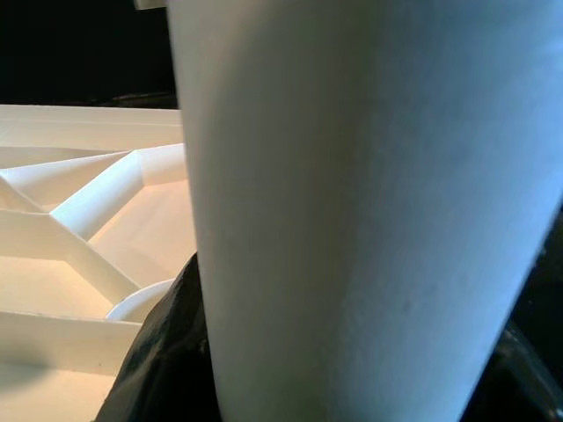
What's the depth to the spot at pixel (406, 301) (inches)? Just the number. 2.1
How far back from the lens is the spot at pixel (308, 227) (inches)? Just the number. 1.9
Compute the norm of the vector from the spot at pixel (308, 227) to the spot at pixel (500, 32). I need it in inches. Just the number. 1.3
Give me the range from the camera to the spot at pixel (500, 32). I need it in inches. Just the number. 1.6
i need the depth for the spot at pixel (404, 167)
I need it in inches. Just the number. 1.8
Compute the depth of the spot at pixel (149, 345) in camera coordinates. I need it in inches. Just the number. 2.4
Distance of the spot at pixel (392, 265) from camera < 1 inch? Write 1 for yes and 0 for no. 0
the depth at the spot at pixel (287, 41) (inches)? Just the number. 1.6
